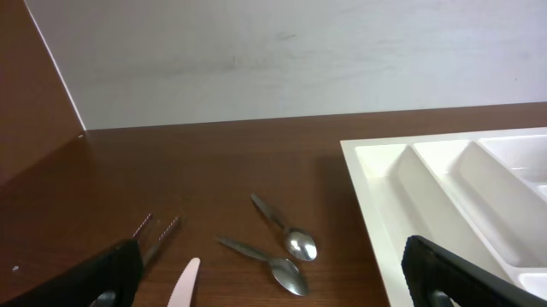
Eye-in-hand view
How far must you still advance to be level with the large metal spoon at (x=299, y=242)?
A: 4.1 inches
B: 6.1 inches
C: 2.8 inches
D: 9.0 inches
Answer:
B
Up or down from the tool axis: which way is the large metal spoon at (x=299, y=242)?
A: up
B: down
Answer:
B
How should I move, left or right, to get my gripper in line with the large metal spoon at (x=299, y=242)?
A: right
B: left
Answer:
A
